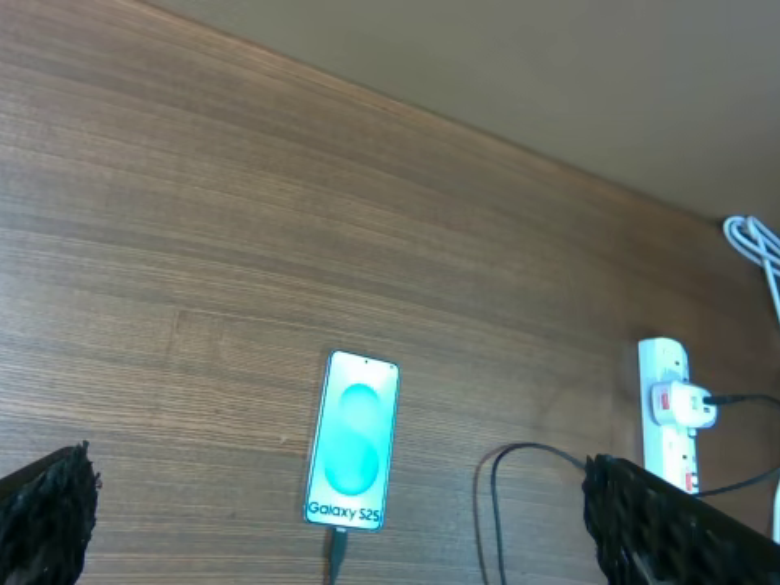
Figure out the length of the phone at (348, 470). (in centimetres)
~14.4 cm
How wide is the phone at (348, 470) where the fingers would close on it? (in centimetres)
~7.2 cm
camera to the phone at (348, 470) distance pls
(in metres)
~0.450 m
